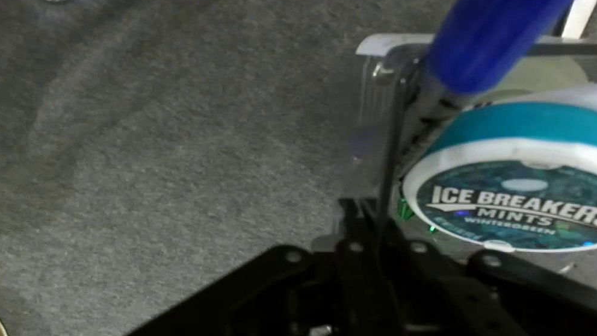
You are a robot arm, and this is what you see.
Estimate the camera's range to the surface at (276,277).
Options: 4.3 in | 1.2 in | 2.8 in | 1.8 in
4.3 in
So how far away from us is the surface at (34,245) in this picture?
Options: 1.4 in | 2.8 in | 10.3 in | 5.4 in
10.3 in
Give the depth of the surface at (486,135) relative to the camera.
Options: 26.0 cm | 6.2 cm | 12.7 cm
12.7 cm
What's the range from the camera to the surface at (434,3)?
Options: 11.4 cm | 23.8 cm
23.8 cm
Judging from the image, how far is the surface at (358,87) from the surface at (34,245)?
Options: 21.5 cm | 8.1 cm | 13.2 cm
21.5 cm
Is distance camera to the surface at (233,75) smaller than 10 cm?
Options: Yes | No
No
